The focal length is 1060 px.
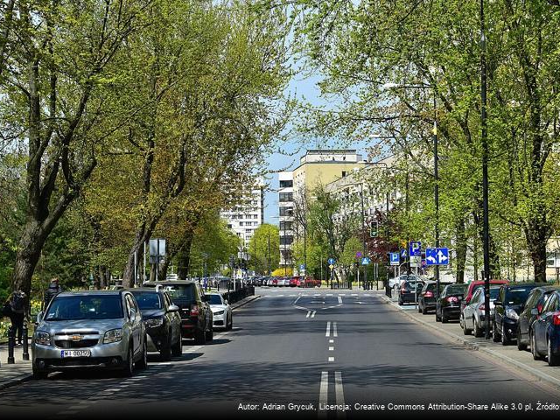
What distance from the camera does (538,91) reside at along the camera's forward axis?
34.1 metres

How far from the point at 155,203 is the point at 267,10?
921 inches

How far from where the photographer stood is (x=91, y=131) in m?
34.0

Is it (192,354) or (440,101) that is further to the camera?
(440,101)

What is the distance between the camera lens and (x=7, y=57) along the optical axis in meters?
21.3

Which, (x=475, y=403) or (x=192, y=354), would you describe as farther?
(x=192, y=354)

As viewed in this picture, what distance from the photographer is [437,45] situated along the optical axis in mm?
33456

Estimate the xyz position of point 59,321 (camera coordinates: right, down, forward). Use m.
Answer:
(-4.18, 2.12, 20.26)

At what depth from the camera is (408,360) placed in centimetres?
2294

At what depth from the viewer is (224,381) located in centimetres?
1795

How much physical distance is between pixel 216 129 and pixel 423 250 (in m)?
19.3

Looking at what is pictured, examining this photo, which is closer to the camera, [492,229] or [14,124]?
[14,124]

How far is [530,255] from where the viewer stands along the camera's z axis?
37.5 metres

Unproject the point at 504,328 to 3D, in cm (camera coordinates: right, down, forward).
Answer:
(574, 303, 2711)

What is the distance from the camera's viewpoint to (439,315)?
42652mm

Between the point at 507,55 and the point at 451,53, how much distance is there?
3.12m

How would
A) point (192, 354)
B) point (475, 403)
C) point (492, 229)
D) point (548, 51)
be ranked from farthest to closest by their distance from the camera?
1. point (492, 229)
2. point (548, 51)
3. point (192, 354)
4. point (475, 403)

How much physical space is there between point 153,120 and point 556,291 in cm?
1851

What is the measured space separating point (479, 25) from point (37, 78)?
15.1 m

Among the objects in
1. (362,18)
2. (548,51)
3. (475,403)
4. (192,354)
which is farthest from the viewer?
(548,51)

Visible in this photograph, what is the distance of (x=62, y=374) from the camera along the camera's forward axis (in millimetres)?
21244

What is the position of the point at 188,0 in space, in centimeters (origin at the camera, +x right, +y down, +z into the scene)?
(-363, -833, 4231)

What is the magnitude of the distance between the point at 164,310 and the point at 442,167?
24.8 meters
